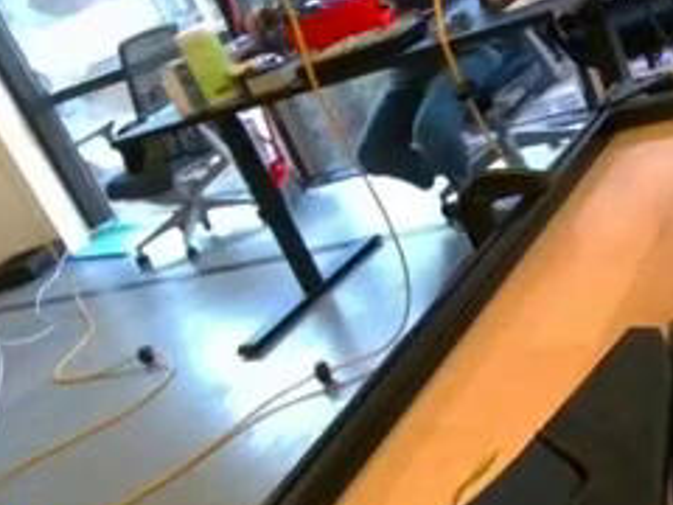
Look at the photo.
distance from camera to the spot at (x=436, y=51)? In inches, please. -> 83 inches
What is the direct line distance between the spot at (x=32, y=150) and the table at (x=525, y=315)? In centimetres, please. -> 458 centimetres
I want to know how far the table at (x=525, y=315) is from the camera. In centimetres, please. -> 54 centimetres
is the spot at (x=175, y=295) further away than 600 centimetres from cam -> no
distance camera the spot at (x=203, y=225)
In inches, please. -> 173 inches
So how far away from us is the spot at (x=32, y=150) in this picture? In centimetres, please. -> 483 centimetres
